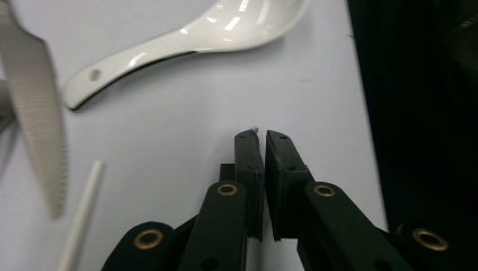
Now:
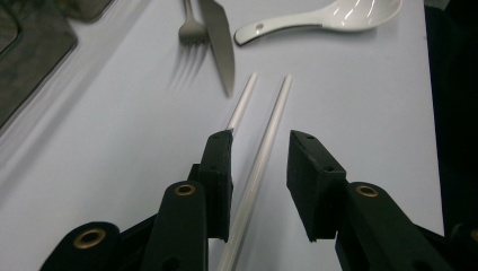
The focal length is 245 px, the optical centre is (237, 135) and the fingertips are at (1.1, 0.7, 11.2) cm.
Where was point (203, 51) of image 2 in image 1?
[10, 138]
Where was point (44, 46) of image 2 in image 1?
out of view
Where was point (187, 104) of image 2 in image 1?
out of view
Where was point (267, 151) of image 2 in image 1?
out of view
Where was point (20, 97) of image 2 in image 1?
out of view
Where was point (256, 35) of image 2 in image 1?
[97, 88]
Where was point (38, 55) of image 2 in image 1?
out of view
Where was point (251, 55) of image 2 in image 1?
[95, 123]
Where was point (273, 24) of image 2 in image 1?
[118, 65]
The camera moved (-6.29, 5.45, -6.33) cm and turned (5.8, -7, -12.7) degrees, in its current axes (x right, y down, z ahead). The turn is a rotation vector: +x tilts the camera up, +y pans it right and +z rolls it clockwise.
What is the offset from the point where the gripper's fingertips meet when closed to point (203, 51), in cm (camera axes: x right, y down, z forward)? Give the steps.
Same point in image 1: (10, 138)
Lens distortion: small
Without the rotation = (10, 138) rotated by (-5.8, 7, 12.7) degrees = (62, 119)
Disparity in x = 62 - 203 = -141 px
Pixels from centre = 62 - 237 = -175 px
Depth = (focal length * move right - pixels from centre * move ahead) / disparity = (245 * (-6.29) - (-175) * (-6.33)) / (-141) = (-1541.05 - 1107.75) / (-141) = -2648.8 / (-141) = 18.8 cm
Right of the camera = (x - centre x) * depth / focal length = (203 - 237) * 18.8 / 245 = -2.6 cm
Down from the camera = (y - centre y) * depth / focal length = (51 - 135) * 18.8 / 245 = -6.4 cm
From the fingertips = (right, down, depth) - fingertips = (-2.6, -6.4, 18.8) - (1.1, 0.7, 11.2) = (-3.7, -7.1, 7.6) cm
Would closing now pinch that exact spot? no
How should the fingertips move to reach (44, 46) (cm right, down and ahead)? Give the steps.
Same point in image 1: out of view, so can't triangulate
Estimated depth: about 16.4 cm
Right of the camera: about -13.1 cm
Down from the camera: about -6.0 cm
From the fingertips = (right, down, depth) - fingertips = (-13.1, -6.0, 16.4) - (1.1, 0.7, 11.2) = (-14.2, -6.7, 5.2) cm
Would closing now pinch that exact spot? no
